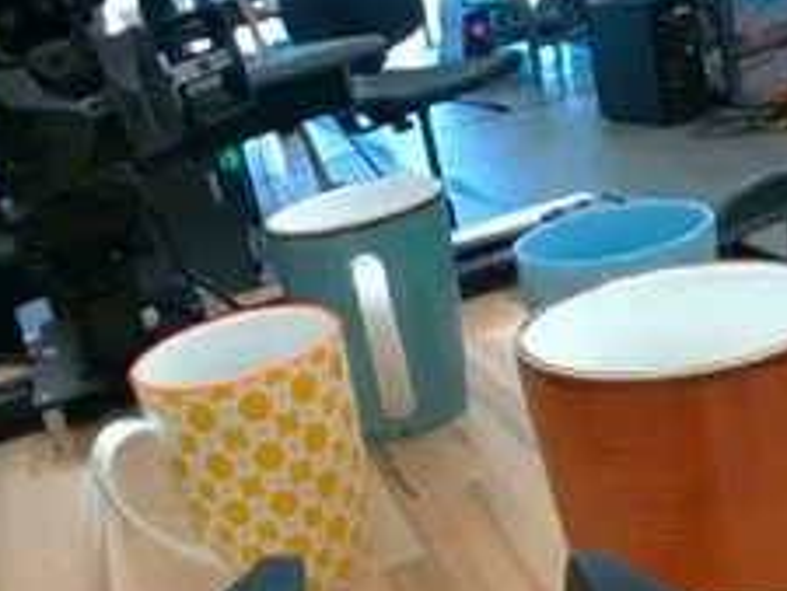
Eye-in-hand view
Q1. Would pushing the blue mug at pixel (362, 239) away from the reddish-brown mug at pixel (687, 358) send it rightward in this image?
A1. No.

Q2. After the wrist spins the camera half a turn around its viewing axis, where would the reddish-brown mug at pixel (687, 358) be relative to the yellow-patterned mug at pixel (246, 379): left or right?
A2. Left.

